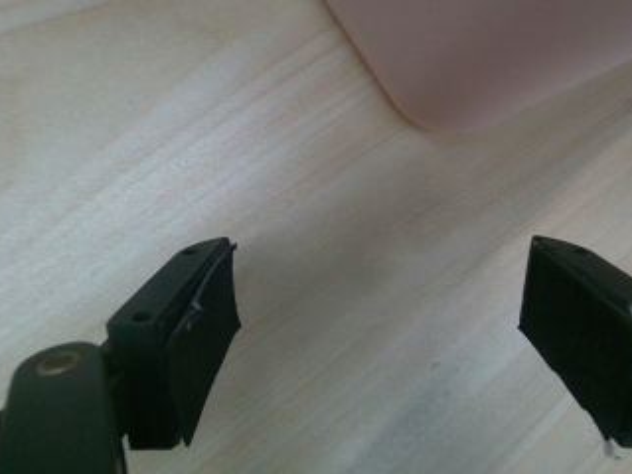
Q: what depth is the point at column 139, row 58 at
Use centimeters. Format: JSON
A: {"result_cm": 11.6}
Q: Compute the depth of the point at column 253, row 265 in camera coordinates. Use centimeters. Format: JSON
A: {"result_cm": 12.1}
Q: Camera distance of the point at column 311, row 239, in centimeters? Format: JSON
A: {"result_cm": 12.4}
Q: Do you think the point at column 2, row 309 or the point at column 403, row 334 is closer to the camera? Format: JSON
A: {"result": "point at column 2, row 309"}
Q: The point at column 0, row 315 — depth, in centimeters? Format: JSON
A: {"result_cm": 10.7}
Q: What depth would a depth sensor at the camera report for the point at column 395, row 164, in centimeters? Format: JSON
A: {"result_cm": 13.1}
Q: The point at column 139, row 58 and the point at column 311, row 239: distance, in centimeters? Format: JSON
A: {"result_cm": 6.7}
